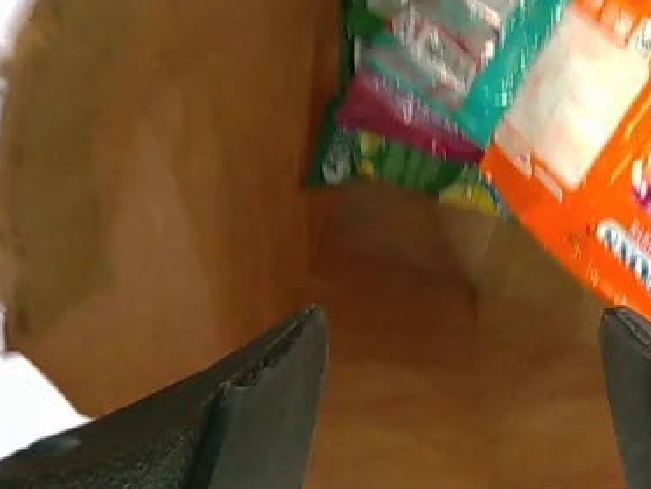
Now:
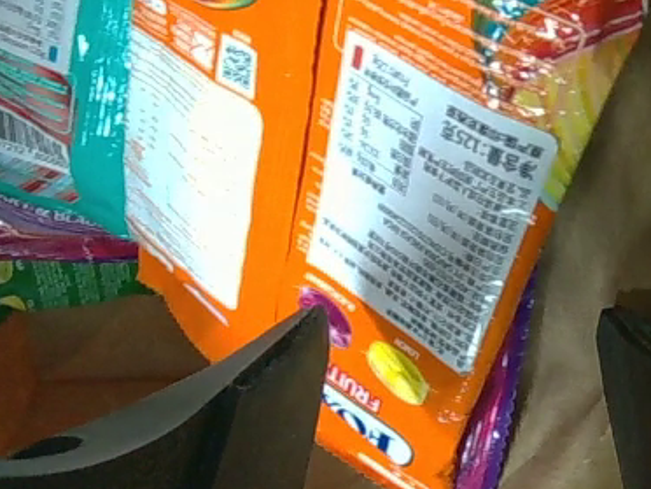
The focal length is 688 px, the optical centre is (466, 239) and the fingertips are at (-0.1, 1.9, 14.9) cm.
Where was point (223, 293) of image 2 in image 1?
[569, 178]
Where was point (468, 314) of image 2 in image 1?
out of view
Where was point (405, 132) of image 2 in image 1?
out of view
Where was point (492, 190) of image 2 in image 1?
out of view
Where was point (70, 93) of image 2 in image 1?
[499, 39]
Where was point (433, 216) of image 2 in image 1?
out of view
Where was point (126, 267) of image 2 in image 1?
[438, 169]
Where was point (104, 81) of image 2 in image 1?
[525, 36]
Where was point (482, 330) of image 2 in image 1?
out of view
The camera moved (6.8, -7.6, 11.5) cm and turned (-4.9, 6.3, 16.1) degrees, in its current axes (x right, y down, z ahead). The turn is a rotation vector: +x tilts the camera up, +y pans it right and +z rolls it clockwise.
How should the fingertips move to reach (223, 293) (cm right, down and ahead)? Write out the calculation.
In image 1: (569, 178)
Lens distortion: small
Corrected for the turn = (569, 178) rotated by (4.9, -6.3, -16.1) degrees = (465, 104)
Parallax in x = 465 - 223 = 242 px
Pixels from centre = 465 - 466 = -1 px
Depth = (focal length * move right - pixels from centre * move ahead) / parallax = (688 * 6.8 - (-1) * 11.5) / 242 = (4678.4 - (-11.5)) / 242 = 4689.9 / 242 = 19.4 cm
Right of the camera = (x - centre x) * depth / focal length = (223 - 466) * 19.4 / 688 = -6.9 cm
Down from the camera = (y - centre y) * depth / focal length = (293 - 239) * 19.4 / 688 = 1.5 cm
Offset = (right, down, depth) - fingertips = (-6.9, 1.5, 19.4) - (-0.1, 1.9, 14.9) = (-6.8, -0.4, 4.5) cm
Between the fingers? no
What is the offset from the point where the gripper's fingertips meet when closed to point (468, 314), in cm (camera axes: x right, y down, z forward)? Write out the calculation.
In image 1: out of view, so can't triangulate
Depth ≈ 14.5 cm
Right of the camera = (x - centre x) * depth / focal length = (468 - 466) * 14.5 / 688 = 0.0 cm
Down from the camera = (y - centre y) * depth / focal length = (314 - 239) * 14.5 / 688 = 1.6 cm
Offset = (right, down, depth) - fingertips = (0.0, 1.6, 14.5) - (-0.1, 1.9, 14.9) = (0.1, -0.3, -0.4) cm
Between the fingers? yes
